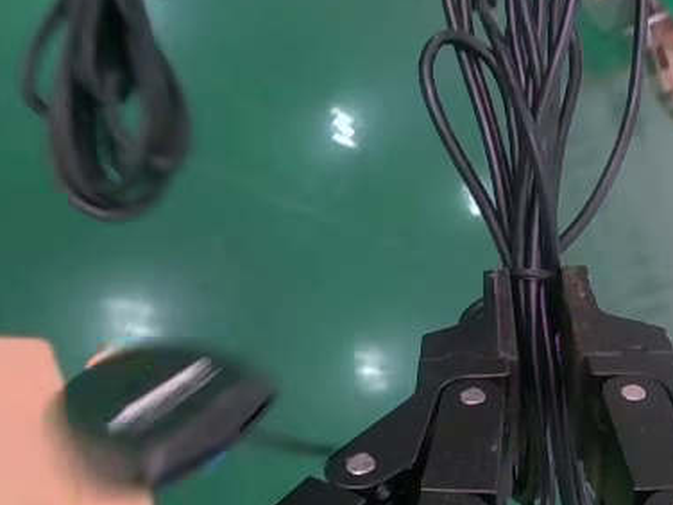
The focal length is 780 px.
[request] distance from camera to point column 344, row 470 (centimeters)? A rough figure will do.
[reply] Approximately 10 centimeters.
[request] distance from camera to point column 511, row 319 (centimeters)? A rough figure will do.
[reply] Approximately 13 centimeters.
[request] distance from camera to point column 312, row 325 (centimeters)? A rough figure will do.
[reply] Approximately 88 centimeters.
